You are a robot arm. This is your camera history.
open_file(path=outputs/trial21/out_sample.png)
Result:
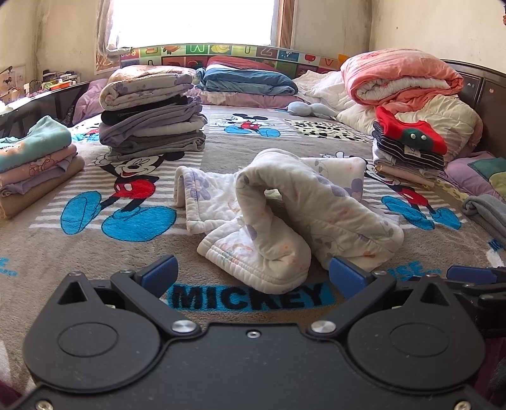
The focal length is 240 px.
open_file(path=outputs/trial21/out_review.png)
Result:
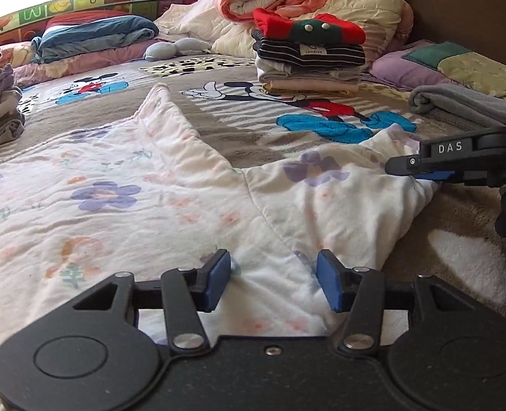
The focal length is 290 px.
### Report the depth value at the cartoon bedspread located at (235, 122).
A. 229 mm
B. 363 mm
B

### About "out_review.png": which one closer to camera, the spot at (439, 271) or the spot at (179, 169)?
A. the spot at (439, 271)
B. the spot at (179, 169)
A

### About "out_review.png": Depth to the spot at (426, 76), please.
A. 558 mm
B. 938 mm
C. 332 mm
A

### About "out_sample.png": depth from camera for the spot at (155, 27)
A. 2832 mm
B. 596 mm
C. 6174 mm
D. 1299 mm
D

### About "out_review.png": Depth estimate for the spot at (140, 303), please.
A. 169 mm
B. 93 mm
B

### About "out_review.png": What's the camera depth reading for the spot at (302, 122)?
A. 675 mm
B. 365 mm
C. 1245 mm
B

